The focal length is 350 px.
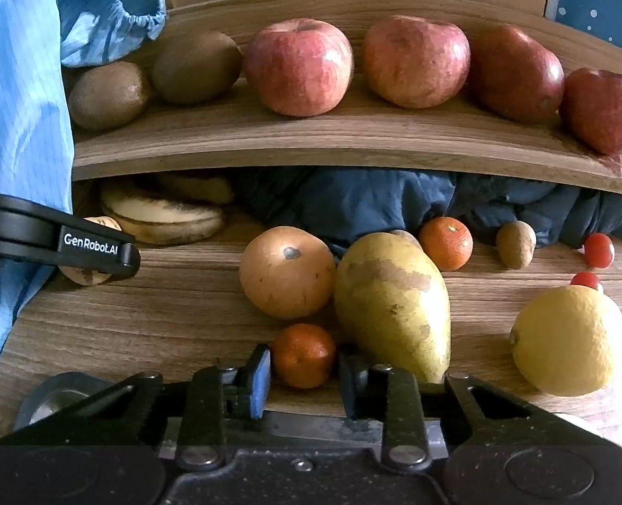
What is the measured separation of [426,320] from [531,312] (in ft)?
0.185

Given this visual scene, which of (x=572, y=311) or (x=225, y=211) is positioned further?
(x=225, y=211)

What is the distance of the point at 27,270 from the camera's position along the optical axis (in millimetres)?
195

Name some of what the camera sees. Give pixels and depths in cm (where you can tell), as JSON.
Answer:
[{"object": "large pear", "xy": [392, 304], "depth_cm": 13.7}, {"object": "small mandarin", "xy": [303, 356], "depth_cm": 14.7}, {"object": "striped fruit", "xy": [103, 222]}, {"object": "small kiwi", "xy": [516, 245], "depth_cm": 18.9}, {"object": "lemon", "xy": [567, 340], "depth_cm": 12.1}, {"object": "round orange fruit", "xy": [287, 271], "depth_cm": 16.6}]

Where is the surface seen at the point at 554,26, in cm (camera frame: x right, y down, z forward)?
(18.9, -17.9, 18.4)

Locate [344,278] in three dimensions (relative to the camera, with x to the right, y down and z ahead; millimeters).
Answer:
(15, 11, 152)

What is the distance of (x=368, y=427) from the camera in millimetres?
125

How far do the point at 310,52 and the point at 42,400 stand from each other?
0.230m

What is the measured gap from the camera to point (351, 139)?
0.600 ft

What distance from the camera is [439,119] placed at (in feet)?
0.640

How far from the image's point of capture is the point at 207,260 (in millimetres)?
219

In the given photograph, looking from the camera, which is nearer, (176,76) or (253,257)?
(253,257)

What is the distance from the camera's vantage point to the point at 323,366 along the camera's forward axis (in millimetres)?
148

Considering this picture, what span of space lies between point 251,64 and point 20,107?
0.470ft

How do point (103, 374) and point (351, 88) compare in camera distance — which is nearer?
point (103, 374)

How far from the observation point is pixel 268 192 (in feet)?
0.717

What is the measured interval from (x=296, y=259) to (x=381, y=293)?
4.7cm

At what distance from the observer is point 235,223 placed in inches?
9.45
